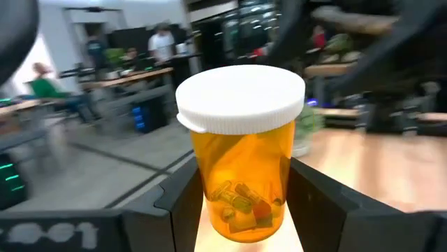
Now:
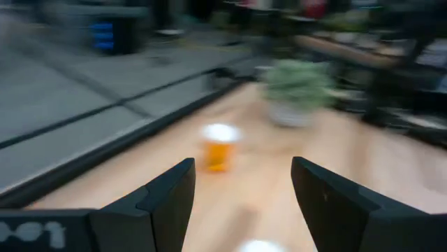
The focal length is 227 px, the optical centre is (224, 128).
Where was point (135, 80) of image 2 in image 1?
[170, 148]
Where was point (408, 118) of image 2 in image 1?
[421, 118]
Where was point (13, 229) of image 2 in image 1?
on the gripper
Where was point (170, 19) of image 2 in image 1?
hidden
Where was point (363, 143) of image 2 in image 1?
[373, 155]
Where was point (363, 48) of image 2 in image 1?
hidden
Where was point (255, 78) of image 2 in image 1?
hidden
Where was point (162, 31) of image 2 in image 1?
hidden
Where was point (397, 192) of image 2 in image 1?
[413, 198]
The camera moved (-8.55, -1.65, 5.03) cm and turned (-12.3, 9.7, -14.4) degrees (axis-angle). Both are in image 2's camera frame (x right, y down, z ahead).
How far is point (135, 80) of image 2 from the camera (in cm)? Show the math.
Same point in image 1: (170, 148)
Lens distortion: small
With the camera's turn undone = (170, 148) rotated by (12.3, -9.7, 14.4) degrees = (129, 79)
Disparity in x = 129 - 135 = -6 px, too small to triangulate
Depth by eye ≈ 270.0 cm
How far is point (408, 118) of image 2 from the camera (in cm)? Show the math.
Same point in image 1: (421, 118)
Lens distortion: small
With the camera's turn undone = (421, 118) rotated by (12.3, -9.7, 14.4) degrees = (366, 113)
Disparity in x = 366 - 408 = -42 px
Pixels from centre = 366 - 224 = 142 px
Depth = (focal length × move right - pixels from centre × move ahead) / disparity = (227 × (-8.55) - 142 × 5.03) / (-42) = (-1940.85 - 714.26) / (-42) = -2655.11 / (-42) = 63.2 cm
